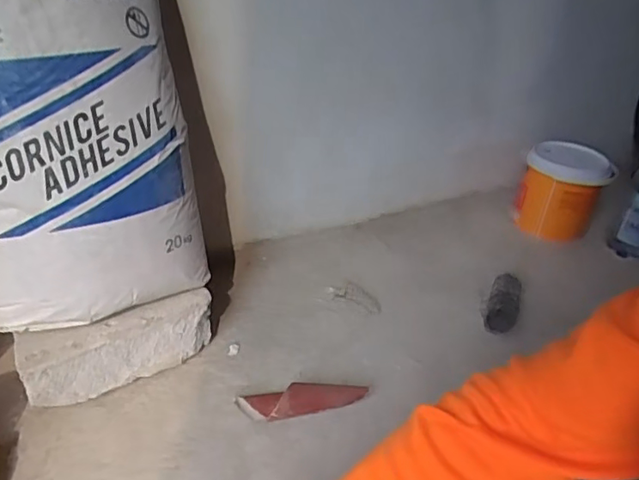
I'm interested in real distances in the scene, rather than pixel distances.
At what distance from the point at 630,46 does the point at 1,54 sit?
1238mm

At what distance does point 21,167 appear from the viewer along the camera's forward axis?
0.556 metres

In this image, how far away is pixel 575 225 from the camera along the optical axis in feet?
3.677

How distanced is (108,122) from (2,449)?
0.408 m

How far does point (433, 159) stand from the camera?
1098mm

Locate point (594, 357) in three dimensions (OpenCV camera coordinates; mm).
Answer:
(166, 71, 327)

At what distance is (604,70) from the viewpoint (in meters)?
1.220

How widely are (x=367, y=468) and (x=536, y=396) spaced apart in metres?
0.137

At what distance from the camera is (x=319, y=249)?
3.368 feet

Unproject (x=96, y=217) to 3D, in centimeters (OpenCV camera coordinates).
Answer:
(-24.5, -2.5, 59.9)

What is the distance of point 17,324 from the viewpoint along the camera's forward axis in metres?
0.630

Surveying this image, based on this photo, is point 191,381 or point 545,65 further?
point 545,65

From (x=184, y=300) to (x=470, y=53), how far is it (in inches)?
24.96

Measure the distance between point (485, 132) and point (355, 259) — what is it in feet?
1.364

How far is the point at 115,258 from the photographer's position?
630 millimetres

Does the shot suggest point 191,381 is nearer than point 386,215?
Yes

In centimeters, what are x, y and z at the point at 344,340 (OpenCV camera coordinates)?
(3.9, 15.5, 84.2)

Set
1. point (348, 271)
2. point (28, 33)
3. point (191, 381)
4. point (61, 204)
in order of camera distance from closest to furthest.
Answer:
point (28, 33), point (61, 204), point (191, 381), point (348, 271)

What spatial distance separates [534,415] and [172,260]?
0.466 m

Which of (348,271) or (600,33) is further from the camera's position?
(600,33)

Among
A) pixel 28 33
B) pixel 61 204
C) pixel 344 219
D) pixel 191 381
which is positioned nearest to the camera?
pixel 28 33

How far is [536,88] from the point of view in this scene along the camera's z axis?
1.152 m

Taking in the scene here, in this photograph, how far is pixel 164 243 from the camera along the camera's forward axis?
2.184 ft
